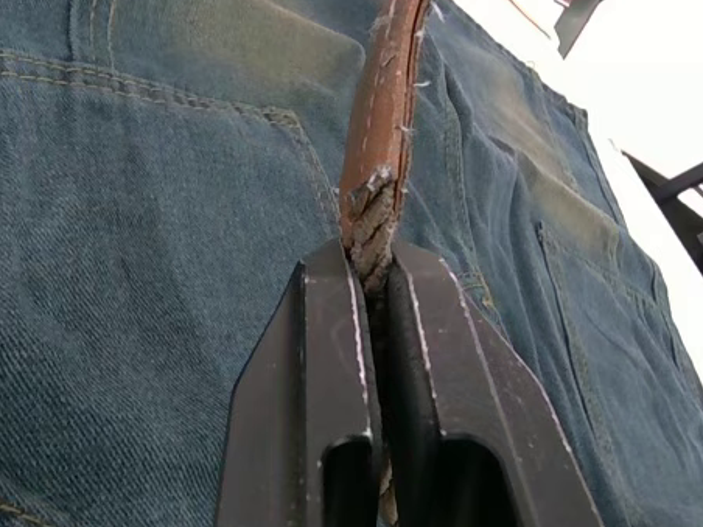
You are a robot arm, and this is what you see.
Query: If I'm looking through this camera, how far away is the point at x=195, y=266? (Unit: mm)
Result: Approximately 178 mm
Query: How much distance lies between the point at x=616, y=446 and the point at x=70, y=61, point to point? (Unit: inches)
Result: Approximately 11.8 in
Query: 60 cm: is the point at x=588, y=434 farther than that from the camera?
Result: Nope
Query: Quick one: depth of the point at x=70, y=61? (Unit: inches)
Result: Approximately 7.0 in
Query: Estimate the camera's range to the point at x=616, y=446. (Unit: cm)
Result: Approximately 31.9 cm
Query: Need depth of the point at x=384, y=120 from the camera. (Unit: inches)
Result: Approximately 3.4 in
